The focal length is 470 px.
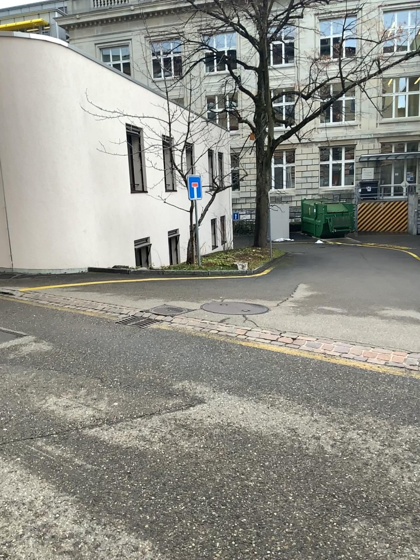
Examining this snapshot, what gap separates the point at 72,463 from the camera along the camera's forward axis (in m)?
2.70

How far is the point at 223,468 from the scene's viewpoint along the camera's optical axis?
2.66m

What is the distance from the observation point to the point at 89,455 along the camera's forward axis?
110 inches

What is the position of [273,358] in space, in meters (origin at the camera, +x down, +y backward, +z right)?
(0.81, -4.43, 0.61)

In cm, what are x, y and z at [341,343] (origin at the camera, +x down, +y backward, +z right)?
(72, -483, 137)

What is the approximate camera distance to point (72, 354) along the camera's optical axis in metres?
4.47

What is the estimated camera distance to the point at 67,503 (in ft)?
7.75

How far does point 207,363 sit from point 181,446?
1460mm

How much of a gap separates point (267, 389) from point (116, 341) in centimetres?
188

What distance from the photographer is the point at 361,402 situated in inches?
138

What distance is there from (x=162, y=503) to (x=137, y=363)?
2011mm

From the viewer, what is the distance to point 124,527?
2201mm

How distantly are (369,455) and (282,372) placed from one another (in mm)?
1362

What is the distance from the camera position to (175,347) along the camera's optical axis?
4.75 metres

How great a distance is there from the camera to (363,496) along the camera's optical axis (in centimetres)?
242

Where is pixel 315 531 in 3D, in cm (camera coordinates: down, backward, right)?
(121, -219, 50)

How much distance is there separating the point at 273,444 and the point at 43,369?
2192mm
